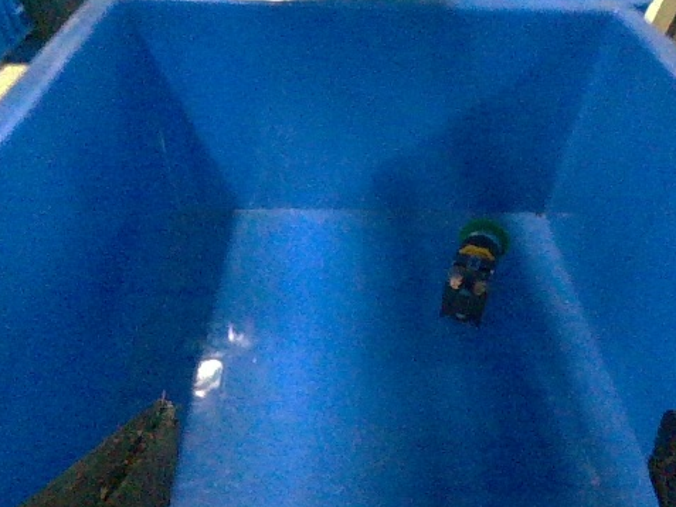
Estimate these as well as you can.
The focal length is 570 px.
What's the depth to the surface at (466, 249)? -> The surface at (466, 249) appears at a camera distance of 39.2 cm.
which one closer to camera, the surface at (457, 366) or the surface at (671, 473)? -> Between the surface at (457, 366) and the surface at (671, 473), the one closer to the camera is the surface at (671, 473).
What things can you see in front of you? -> A blue bin, a small black and green object, and dark gripper tips
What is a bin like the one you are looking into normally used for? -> It is normally used for holding or storing things.
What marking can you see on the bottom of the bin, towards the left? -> There are bright white patches of glare on the shiny surface.
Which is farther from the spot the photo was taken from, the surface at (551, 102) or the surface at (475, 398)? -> Comparing how far the surface at (551, 102) and the surface at (475, 398) are from the camera, the farther is the surface at (551, 102).
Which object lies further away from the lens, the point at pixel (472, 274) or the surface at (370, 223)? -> Of the point at pixel (472, 274) and the surface at (370, 223), the one farther from the camera is the surface at (370, 223).
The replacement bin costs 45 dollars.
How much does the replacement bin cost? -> The replacement bin costs 45 dollars.
